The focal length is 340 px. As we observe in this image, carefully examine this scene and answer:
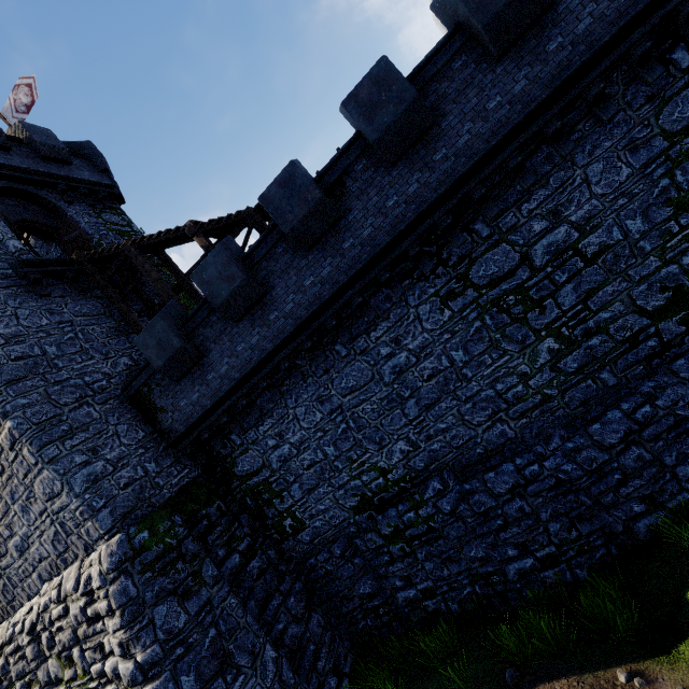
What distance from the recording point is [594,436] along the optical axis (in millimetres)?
8680

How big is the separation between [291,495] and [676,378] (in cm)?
1121

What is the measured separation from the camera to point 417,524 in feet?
33.7

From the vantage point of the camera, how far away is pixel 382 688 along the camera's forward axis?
876cm

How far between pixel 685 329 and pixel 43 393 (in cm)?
1723

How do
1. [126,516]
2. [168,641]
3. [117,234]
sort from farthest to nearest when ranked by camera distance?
1. [117,234]
2. [126,516]
3. [168,641]

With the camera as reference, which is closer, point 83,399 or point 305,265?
point 305,265

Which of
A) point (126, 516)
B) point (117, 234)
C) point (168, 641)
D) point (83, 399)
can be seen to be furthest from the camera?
point (117, 234)

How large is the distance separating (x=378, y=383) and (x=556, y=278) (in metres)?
5.39

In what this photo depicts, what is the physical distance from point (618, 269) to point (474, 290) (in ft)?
10.8

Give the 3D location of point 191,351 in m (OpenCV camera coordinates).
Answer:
(-4.68, 0.21, 10.51)

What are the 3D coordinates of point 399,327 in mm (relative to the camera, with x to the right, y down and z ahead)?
(1574, -474, 9781)

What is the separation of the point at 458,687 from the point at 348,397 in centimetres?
701

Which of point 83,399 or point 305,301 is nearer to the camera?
point 305,301

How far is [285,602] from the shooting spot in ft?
35.4

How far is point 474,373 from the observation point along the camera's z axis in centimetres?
955

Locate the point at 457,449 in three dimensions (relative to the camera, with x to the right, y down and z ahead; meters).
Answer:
(3.30, 3.08, 10.11)

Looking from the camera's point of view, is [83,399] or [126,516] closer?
[126,516]

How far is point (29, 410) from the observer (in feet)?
31.8

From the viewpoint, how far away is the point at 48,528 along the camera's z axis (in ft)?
33.5

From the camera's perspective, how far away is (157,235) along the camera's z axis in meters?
12.5

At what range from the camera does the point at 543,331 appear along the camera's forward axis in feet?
29.3

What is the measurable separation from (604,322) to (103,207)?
21424 mm
